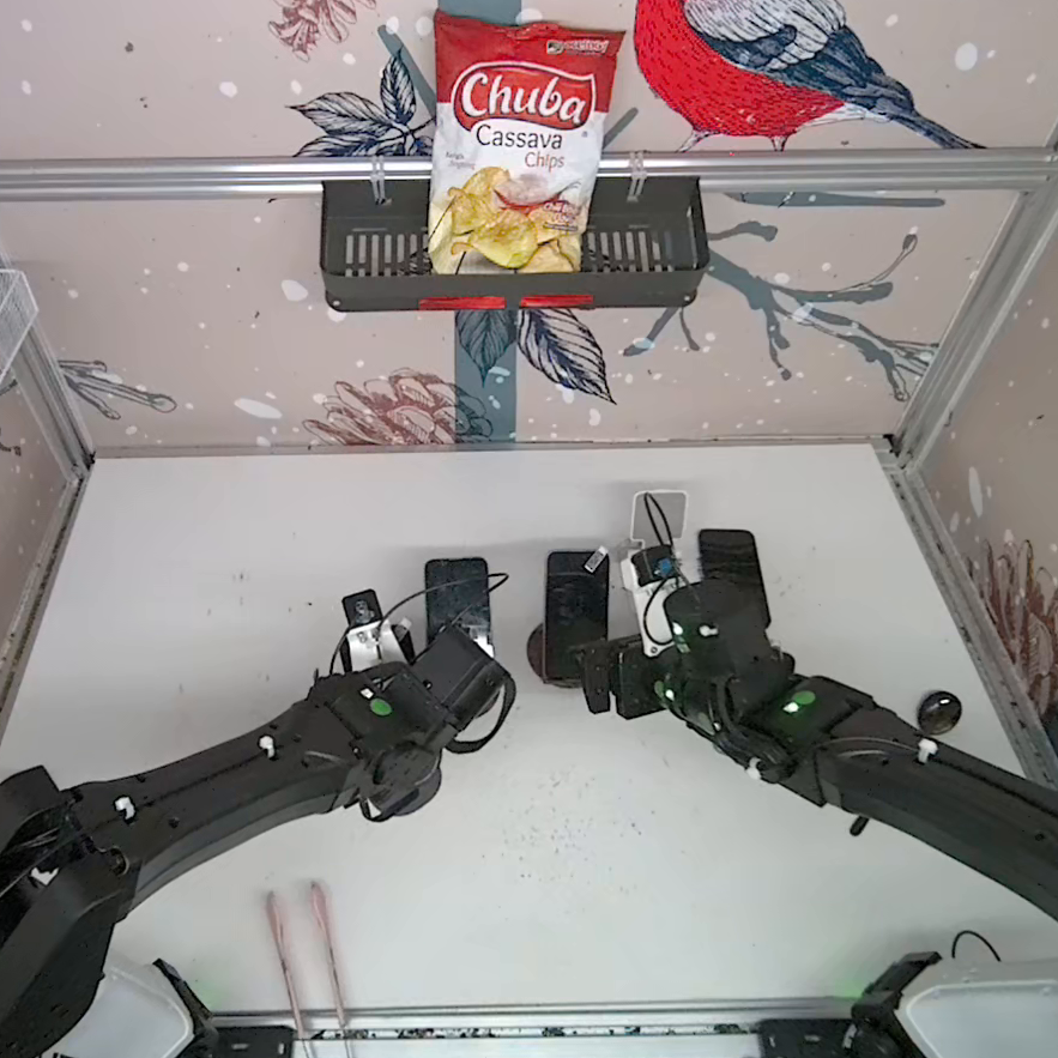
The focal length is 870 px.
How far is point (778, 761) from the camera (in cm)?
60.6
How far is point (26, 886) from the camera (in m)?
0.48
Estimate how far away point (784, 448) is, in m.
1.26
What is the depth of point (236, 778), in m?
0.51
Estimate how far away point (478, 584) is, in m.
0.94
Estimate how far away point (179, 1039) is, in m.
0.62
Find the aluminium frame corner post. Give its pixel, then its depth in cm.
(41, 358), 114.4 cm
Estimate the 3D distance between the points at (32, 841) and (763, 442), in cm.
108.9
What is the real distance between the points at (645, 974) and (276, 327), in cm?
85.4
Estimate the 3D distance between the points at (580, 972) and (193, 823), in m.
0.49
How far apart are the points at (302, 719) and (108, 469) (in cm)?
79.1
